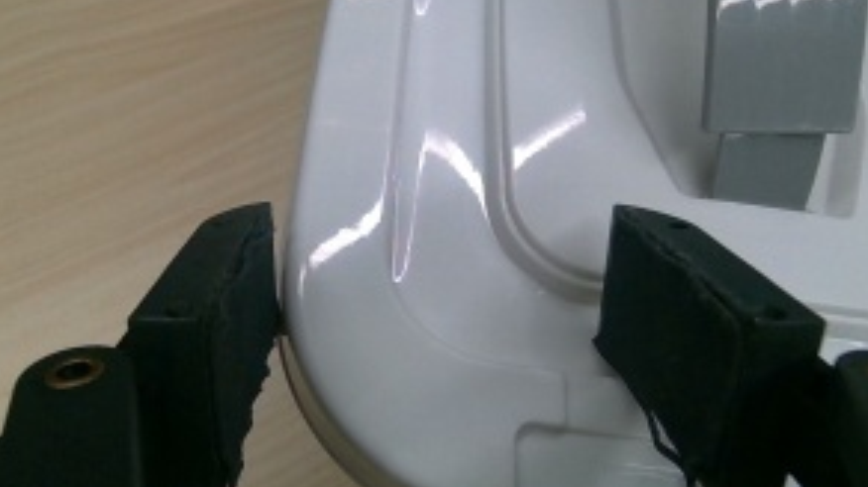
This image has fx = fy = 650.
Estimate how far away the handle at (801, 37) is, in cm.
12.6
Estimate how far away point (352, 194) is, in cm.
11.0
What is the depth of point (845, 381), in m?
0.064
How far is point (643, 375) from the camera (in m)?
0.089
